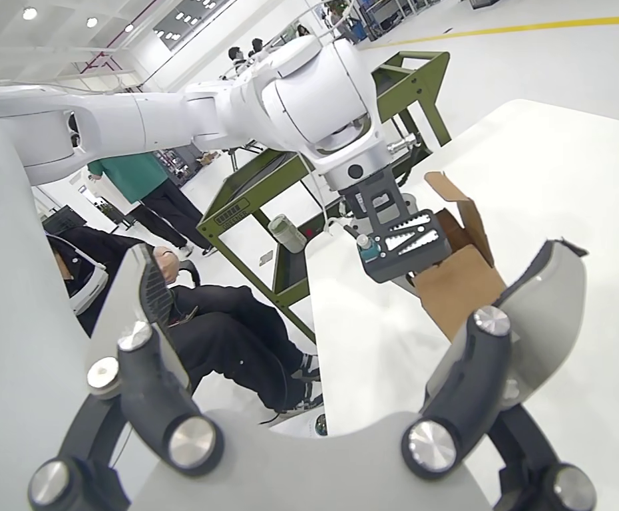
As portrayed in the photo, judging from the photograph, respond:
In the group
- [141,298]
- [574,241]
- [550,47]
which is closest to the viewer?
[141,298]

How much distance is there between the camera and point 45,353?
310mm

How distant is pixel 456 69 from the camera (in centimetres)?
291.7

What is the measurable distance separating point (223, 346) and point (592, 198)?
2.960ft

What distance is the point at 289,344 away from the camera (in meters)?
1.127

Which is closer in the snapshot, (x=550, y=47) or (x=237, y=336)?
(x=237, y=336)

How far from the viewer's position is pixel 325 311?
61.5 centimetres

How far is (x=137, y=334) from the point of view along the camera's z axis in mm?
85

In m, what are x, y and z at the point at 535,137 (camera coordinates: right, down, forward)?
(0.405, -0.210, 0.539)

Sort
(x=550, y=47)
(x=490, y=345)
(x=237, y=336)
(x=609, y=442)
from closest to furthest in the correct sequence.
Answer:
(x=490, y=345) → (x=609, y=442) → (x=237, y=336) → (x=550, y=47)

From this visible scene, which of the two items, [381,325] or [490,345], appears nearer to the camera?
[490,345]

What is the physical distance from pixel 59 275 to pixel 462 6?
576.9 centimetres

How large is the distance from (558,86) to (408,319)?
7.113 feet

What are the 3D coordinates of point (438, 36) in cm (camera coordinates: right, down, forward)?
(162.2, -279.6, 378.0)

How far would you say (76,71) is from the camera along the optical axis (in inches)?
219.95

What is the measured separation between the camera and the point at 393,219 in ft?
0.980

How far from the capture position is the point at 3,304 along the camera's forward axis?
268 millimetres

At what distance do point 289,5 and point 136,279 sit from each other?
7.135 m

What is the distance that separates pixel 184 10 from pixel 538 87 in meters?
6.293

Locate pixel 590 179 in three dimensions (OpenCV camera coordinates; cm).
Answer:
(39.1, -10.4, 41.2)

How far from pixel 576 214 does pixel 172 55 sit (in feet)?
22.776

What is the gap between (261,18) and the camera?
5.545 metres

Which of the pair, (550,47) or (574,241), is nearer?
(574,241)
